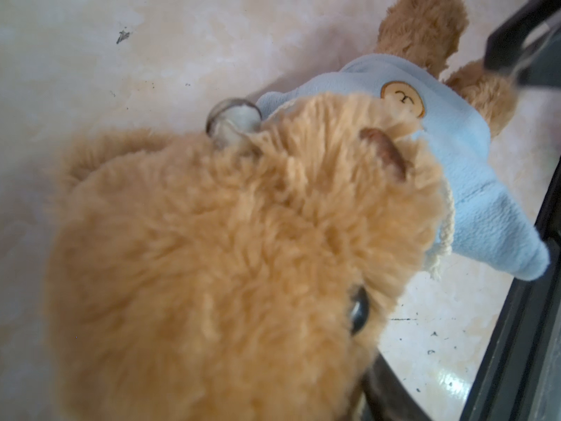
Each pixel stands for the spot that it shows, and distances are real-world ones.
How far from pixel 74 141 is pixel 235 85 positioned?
0.12 metres

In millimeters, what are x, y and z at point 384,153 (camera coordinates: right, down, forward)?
(34, -17, 74)

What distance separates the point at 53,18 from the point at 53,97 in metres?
0.06

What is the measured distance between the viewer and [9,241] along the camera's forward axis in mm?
148

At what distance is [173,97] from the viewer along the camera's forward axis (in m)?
0.19

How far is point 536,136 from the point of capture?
1.019ft

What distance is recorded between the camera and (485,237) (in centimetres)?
12.4

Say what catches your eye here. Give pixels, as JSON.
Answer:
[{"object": "cream drawstring", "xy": [447, 233]}]

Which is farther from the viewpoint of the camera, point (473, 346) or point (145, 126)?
point (473, 346)

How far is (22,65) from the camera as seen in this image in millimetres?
165

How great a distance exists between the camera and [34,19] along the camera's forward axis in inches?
6.79

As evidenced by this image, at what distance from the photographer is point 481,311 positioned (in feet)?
0.76

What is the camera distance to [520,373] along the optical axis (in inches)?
9.06

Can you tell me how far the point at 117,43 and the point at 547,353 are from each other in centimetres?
48.6

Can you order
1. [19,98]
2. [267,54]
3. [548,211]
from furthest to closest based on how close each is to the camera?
[548,211]
[267,54]
[19,98]

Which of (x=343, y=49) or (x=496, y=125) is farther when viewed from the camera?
(x=343, y=49)

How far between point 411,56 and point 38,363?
0.31 m

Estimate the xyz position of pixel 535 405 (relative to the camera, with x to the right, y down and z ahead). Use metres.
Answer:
(0.245, 0.175, 0.225)
